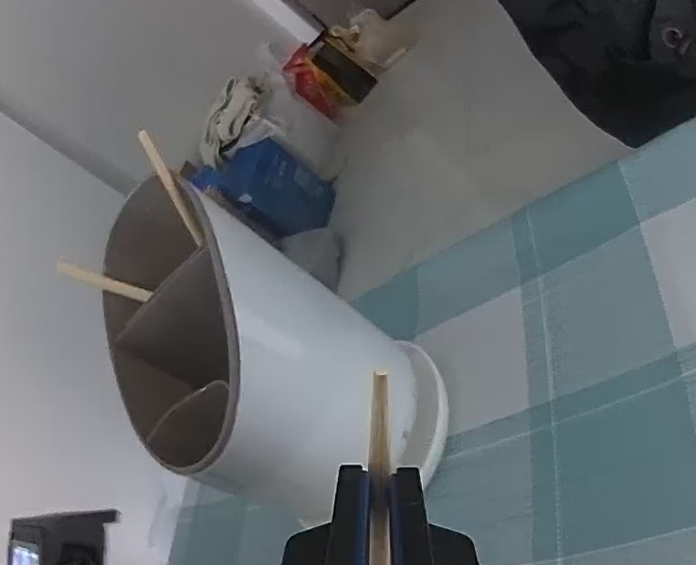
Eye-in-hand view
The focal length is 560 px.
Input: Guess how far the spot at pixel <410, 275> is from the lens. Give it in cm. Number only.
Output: 37.4
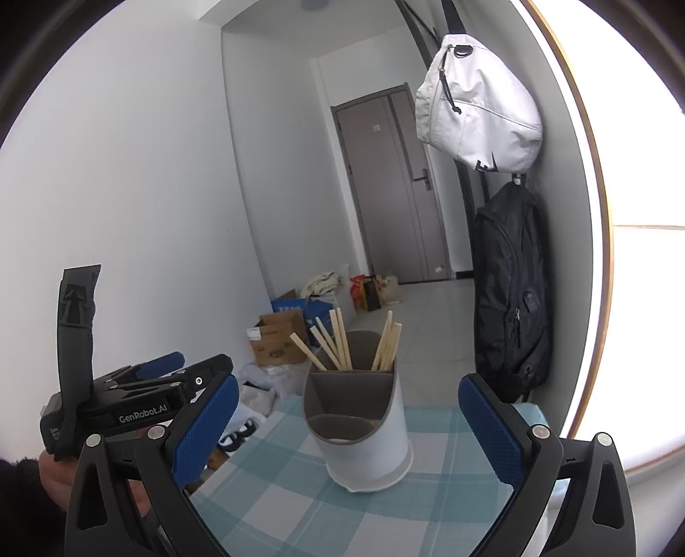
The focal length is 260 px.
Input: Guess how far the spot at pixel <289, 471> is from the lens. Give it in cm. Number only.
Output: 31.5
